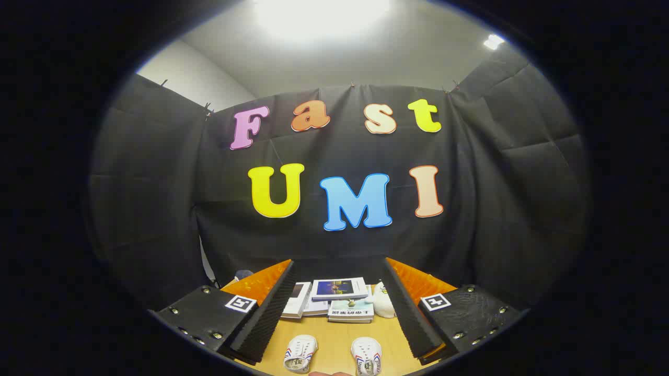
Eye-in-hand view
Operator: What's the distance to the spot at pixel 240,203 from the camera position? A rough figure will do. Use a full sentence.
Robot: In camera coordinates, the spot at pixel 240,203 has a depth of 88 centimetres.
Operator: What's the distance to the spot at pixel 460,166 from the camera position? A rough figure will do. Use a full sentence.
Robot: In camera coordinates, the spot at pixel 460,166 has a depth of 75 centimetres.
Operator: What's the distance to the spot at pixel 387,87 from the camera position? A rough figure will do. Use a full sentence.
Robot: In camera coordinates, the spot at pixel 387,87 has a depth of 86 centimetres.
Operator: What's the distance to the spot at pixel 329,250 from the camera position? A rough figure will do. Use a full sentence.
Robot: In camera coordinates, the spot at pixel 329,250 has a depth of 84 centimetres.
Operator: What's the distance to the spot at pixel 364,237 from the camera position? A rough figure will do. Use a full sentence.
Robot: In camera coordinates, the spot at pixel 364,237 has a depth of 83 centimetres.
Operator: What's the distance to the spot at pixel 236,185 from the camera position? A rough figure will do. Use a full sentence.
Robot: In camera coordinates, the spot at pixel 236,185 has a depth of 89 centimetres.
